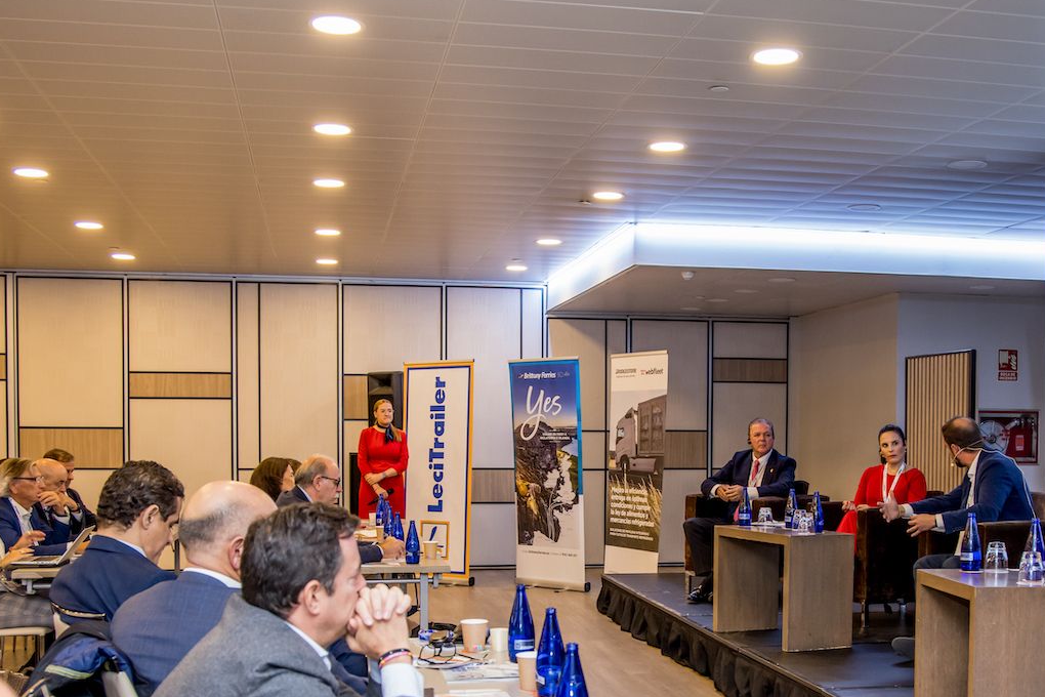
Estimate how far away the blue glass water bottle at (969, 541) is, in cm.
514.8
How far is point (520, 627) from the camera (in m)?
3.80
